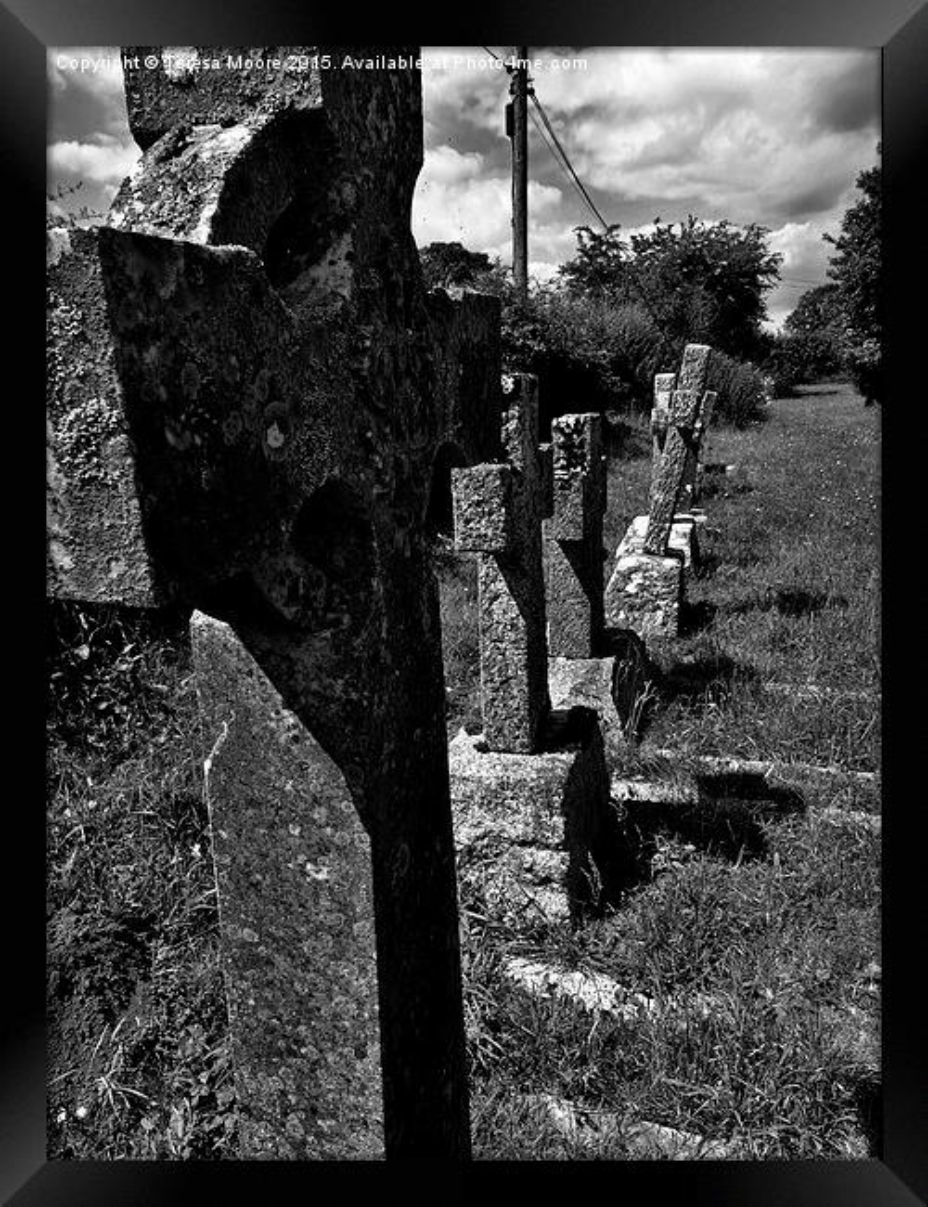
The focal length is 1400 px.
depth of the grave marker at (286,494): 4.0 ft
